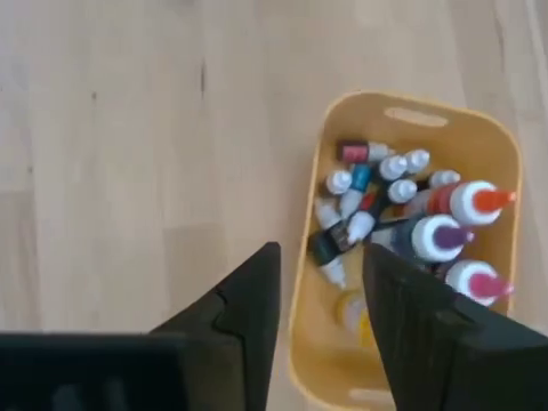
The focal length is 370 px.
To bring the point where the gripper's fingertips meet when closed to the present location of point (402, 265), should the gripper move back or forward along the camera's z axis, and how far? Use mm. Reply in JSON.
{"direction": "back", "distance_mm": 20}

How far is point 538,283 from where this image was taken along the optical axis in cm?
32.5

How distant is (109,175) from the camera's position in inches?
11.77

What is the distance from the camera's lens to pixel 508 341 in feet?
0.19

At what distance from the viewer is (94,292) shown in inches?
11.32

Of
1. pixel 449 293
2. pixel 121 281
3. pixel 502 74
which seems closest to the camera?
pixel 449 293

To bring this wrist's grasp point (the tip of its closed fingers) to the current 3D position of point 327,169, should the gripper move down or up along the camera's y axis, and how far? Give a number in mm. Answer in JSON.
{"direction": "up", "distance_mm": 49}

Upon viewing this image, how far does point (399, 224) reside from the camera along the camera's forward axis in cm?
25.3

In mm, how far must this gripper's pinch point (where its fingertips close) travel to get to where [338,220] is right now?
188

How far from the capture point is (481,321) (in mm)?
63

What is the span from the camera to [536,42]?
13.93 inches

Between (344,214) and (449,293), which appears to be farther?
(344,214)

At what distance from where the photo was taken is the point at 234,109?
12.42 inches

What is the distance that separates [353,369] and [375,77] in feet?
0.82

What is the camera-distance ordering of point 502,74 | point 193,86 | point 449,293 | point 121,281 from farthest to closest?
point 502,74
point 193,86
point 121,281
point 449,293

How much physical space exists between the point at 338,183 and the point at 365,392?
144 mm

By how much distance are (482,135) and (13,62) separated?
36.6cm

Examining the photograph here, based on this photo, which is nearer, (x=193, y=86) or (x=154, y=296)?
(x=154, y=296)

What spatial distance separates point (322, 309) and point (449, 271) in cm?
10.9

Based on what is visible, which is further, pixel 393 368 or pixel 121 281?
pixel 121 281

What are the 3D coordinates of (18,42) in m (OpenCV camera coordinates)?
(-0.205, -0.131, 0.305)

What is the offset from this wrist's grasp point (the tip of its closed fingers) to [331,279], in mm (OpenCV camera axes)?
(31, 39, 184)

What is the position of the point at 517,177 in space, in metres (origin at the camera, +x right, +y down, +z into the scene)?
(0.170, -0.019, 0.251)

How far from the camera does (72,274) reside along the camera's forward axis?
0.29m

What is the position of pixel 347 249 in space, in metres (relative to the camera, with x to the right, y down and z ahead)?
(0.059, 0.035, 0.293)

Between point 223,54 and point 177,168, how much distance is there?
0.349 feet

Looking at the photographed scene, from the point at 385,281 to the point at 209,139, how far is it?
0.25 metres
